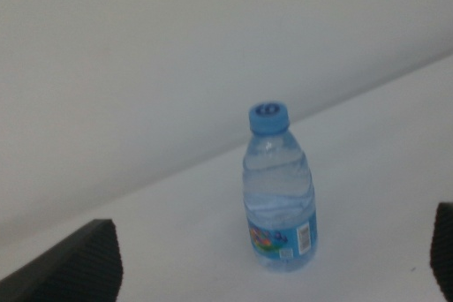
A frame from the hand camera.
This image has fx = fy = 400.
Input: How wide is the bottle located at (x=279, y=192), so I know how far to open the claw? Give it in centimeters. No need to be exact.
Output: 6 centimeters
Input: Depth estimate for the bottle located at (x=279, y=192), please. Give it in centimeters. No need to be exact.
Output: 33 centimeters
